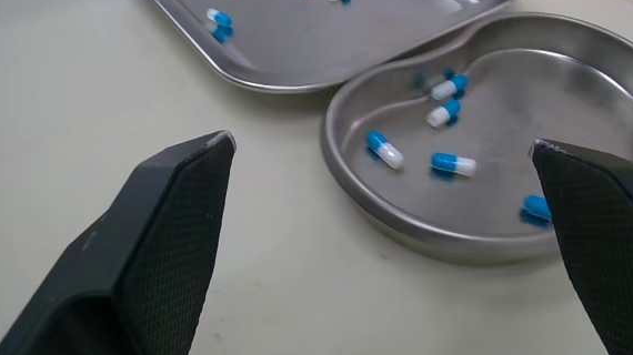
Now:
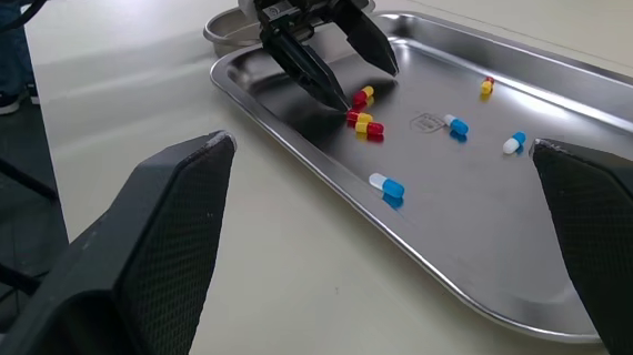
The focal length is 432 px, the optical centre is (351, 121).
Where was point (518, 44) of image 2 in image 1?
out of view
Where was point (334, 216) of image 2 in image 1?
[170, 39]
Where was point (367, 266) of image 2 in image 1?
[180, 69]
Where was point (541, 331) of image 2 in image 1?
[253, 86]
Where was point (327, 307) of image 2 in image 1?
[139, 92]
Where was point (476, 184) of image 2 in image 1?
[294, 22]
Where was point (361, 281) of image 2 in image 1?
[172, 77]
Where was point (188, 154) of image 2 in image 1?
on the gripper
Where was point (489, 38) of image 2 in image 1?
out of view
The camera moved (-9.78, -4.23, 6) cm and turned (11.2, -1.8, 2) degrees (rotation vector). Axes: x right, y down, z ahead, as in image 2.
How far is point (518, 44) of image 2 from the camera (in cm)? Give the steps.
Same point in image 1: out of view, so can't triangulate
Estimated depth ~ 32.7 cm
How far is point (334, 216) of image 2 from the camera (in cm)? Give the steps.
Same point in image 1: (170, 39)
Lens distortion: small
Corrected for the turn = (170, 39) rotated by (-11.2, 1.8, -2) degrees = (187, 131)
Parallax in x = 187 - 334 = -147 px
Pixels from centre = 187 - 351 = -164 px
Depth = (focal length * move right - pixels from centre * move ahead) / parallax = (432 * (-9.78) - (-164) * 6) / (-147) = (-4224.96 - (-984)) / (-147) = -3240.96 / (-147) = 22.0 cm
